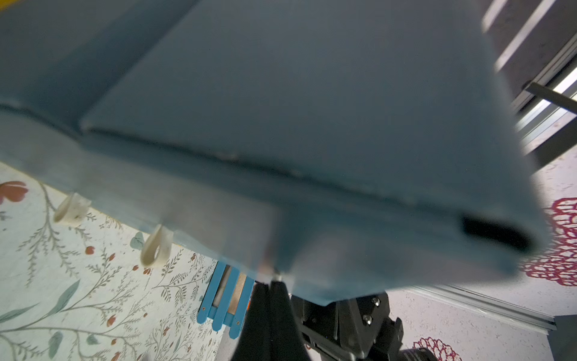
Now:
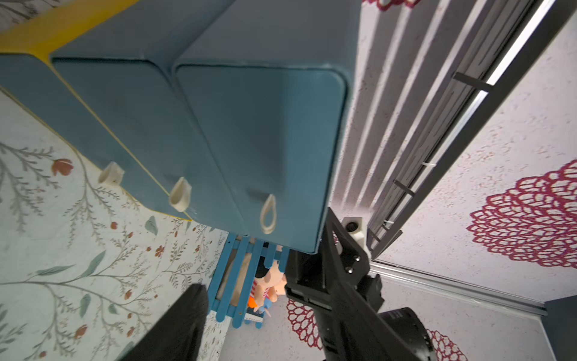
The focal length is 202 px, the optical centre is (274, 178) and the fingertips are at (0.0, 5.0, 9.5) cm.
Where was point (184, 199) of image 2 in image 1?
[163, 251]
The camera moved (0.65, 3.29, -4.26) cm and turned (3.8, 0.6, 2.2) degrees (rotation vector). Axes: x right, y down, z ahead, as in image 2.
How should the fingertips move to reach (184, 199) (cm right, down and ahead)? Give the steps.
Match in image 1: (163, 251)
Lens distortion: small
With the camera's turn undone = (163, 251) rotated by (-3.8, -0.6, -2.2) degrees = (160, 271)
Shift in y = 271 - 199 = 72 px
Pixels from centre = 271 - 178 = 93 px
Depth = (focal length * move down - pixels from centre * move ahead) / shift = (202 * 3.29 - 93 * (-4.26)) / 72 = (664.58 - (-396.18)) / 72 = 1060.76 / 72 = 14.7 cm
Right of the camera = (x - centre x) * depth / focal length = (184 - 274) * 14.7 / 202 = -6.5 cm
Down from the camera = (y - centre y) * depth / focal length = (199 - 178) * 14.7 / 202 = 1.5 cm
From the fingertips = (right, down, depth) - fingertips = (-6.5, 1.5, 14.7) - (0.0, 5.0, 9.5) = (-6.5, -3.5, 5.2) cm
If I closed now, would that point be between the fingertips? no
